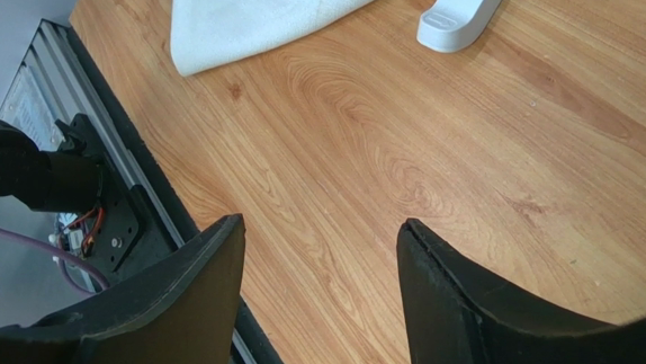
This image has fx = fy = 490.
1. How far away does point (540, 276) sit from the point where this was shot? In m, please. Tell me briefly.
Its depth is about 0.267 m.
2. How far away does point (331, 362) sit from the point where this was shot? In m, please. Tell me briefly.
Its depth is about 0.341 m.
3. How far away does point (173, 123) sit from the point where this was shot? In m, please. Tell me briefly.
Its depth is about 0.477 m.
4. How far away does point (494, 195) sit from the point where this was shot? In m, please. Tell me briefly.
Its depth is about 0.286 m.
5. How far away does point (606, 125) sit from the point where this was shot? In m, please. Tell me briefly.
Its depth is about 0.254 m.
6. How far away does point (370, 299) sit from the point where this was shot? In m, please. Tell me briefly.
Its depth is about 0.328 m.
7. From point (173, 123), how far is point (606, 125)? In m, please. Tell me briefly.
About 0.372 m apart.
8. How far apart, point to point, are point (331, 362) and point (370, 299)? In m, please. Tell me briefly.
0.055 m or so.
